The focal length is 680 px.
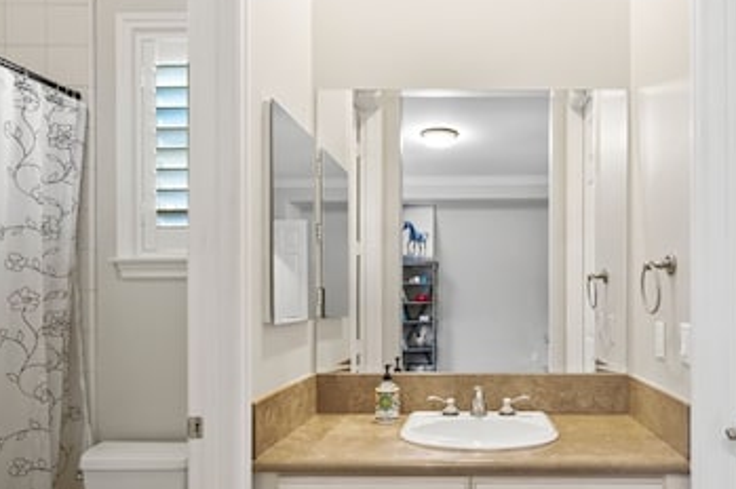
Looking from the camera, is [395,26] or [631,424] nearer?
[631,424]

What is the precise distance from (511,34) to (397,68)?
41 cm

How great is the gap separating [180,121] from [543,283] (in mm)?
1400

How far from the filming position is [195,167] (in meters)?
1.70

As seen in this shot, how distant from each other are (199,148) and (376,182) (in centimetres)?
82

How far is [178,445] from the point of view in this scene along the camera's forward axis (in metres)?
2.34

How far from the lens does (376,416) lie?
2.24 meters

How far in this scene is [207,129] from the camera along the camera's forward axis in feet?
5.61

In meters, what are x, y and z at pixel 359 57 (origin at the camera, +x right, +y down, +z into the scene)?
(-0.01, -0.63, 2.45)

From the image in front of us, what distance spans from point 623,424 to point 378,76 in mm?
1422

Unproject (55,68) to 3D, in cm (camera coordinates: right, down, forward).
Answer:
(-105, -59, 260)

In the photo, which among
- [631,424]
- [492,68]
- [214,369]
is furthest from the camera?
[492,68]

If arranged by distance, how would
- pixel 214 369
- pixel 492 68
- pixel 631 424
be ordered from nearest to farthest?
1. pixel 214 369
2. pixel 631 424
3. pixel 492 68

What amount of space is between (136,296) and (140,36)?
0.90 meters

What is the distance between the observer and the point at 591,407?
2.19 meters

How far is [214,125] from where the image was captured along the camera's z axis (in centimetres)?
171

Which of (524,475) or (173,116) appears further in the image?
(173,116)

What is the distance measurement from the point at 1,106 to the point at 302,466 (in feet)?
4.81

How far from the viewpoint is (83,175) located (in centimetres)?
255

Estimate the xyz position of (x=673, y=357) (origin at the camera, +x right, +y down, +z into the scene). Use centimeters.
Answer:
(82, 30, 172)

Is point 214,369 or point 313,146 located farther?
point 313,146

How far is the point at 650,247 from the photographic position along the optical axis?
1.94 m

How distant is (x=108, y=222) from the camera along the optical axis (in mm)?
2552
